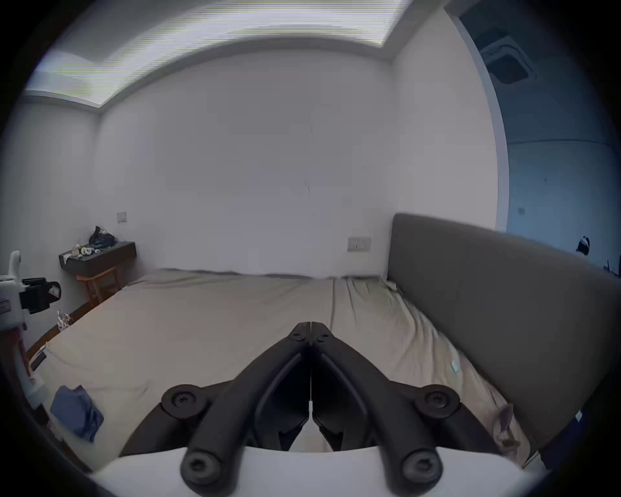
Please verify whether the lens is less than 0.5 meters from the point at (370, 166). Nope
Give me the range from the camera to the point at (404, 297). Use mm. 1039
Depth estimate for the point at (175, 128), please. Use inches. 39.1
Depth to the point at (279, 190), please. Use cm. 118.7
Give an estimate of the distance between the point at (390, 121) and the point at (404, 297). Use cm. 127.3
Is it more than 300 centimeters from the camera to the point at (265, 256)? Nope
